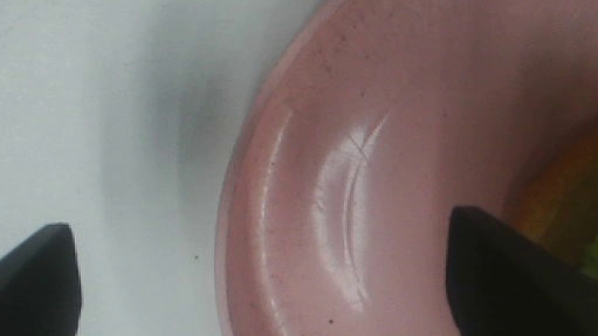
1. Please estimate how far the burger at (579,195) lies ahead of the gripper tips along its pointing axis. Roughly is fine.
Around 6 cm to go.
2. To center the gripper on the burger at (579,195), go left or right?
I'm going with right.
